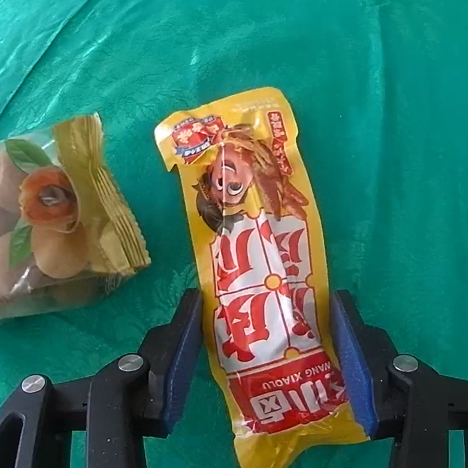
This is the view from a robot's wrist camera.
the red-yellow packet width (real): 4.1 centimetres.
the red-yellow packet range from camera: 11.0 centimetres.
